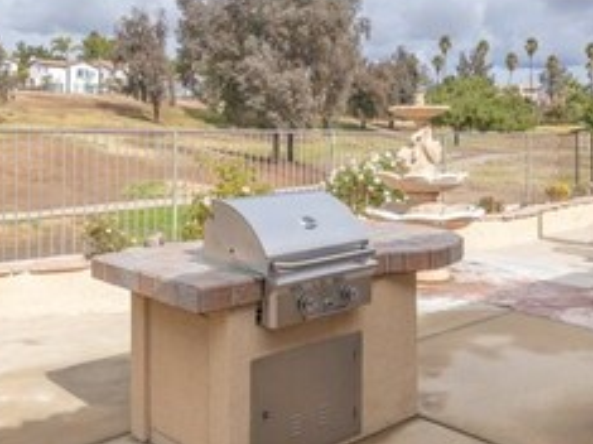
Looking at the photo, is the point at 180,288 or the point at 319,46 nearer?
the point at 180,288

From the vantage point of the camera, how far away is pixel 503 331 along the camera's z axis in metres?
5.93

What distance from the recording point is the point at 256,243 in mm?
3183

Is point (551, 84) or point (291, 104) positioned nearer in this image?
point (291, 104)

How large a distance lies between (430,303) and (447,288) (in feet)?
2.29

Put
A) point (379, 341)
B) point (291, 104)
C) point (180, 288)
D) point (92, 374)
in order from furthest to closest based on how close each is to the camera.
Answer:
1. point (291, 104)
2. point (92, 374)
3. point (379, 341)
4. point (180, 288)

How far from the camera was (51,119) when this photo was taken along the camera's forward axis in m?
39.8

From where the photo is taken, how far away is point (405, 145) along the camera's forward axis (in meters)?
10.1

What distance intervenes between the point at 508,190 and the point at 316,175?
20.3ft

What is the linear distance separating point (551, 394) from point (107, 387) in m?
2.80

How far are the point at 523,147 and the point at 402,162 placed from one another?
428 cm

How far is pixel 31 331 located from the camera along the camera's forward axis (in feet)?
19.6

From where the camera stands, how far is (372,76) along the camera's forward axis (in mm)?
43191

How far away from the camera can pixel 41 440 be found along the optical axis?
3.99 meters

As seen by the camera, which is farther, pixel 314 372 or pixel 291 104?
pixel 291 104

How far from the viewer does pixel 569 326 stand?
239 inches

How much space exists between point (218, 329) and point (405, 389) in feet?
4.53

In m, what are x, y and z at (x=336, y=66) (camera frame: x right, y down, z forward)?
(2.00, -7.55, 33.30)

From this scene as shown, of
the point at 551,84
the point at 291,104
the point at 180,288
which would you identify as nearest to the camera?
the point at 180,288

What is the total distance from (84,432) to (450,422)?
2015 millimetres

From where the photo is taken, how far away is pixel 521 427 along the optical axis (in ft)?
13.3

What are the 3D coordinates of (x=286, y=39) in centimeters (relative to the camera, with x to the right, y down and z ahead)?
(-40, -860, 3223)

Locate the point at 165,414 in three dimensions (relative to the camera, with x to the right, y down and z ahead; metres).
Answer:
(-0.65, 0.95, 3.79)
